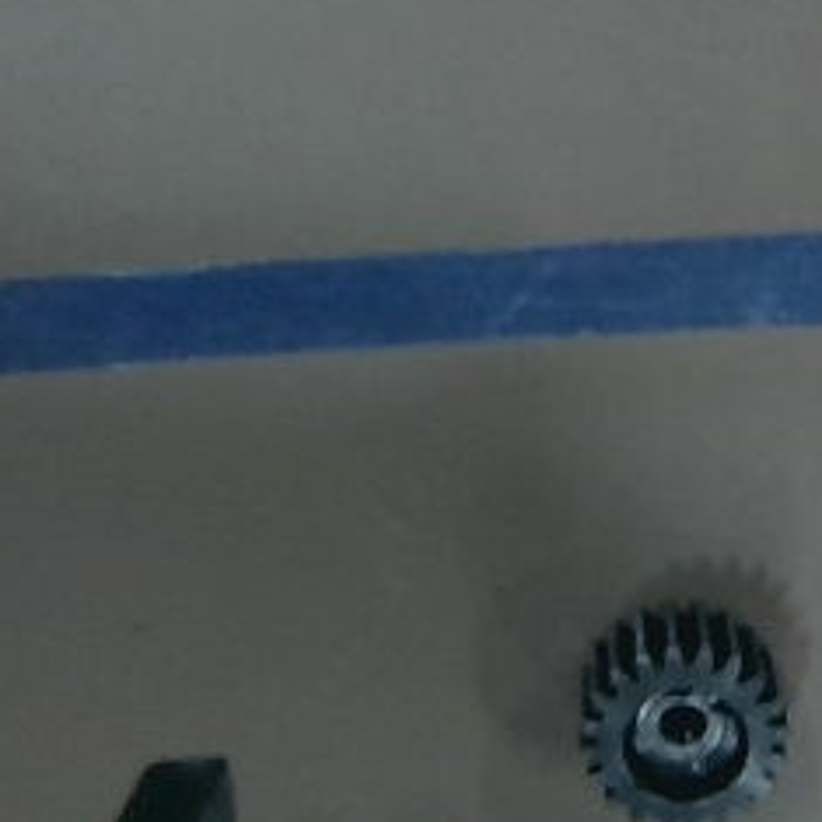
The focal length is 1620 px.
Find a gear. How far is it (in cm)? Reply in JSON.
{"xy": [687, 722], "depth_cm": 17.3}
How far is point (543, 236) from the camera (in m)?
0.168
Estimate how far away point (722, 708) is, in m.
0.173
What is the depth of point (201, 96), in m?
0.165
